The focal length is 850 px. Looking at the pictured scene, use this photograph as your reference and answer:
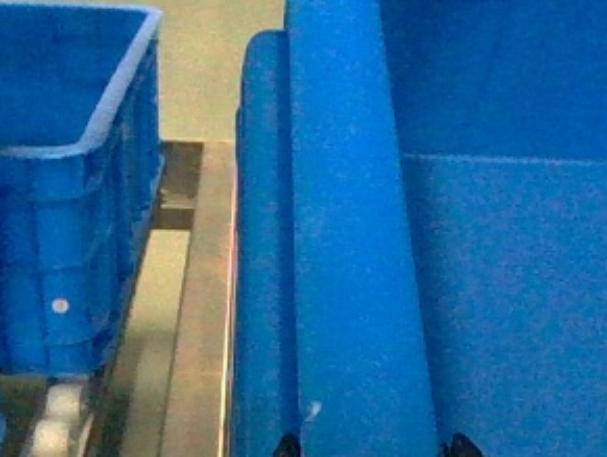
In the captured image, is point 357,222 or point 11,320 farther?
point 11,320

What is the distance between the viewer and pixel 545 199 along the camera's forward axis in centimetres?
33.1

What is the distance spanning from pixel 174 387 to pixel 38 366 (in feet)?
0.304

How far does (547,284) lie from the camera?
0.306m

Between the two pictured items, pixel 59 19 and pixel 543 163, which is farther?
pixel 59 19

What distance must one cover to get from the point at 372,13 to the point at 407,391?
71mm

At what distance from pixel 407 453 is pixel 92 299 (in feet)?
1.556

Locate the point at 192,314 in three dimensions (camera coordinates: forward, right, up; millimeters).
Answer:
(604, -80, -62)

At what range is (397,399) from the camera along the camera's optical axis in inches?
3.66

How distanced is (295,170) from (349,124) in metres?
0.011

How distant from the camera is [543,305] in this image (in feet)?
0.987

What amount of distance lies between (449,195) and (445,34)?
0.217 ft

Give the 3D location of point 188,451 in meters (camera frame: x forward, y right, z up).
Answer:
(0.475, -0.066, -0.128)

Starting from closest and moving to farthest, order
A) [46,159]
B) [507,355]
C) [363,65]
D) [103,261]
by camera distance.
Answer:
1. [363,65]
2. [507,355]
3. [46,159]
4. [103,261]

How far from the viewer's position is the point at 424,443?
89mm

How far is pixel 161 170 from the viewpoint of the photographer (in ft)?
2.829

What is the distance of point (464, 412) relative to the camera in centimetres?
26.8

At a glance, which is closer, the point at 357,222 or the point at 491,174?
the point at 357,222

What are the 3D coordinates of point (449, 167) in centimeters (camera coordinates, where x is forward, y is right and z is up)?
(33.3, 5.7, 2.4)

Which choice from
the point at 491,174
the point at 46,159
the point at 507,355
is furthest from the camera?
the point at 46,159

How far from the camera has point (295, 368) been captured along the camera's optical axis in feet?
0.350

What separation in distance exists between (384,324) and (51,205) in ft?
1.378

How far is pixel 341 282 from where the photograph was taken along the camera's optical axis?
0.339 feet
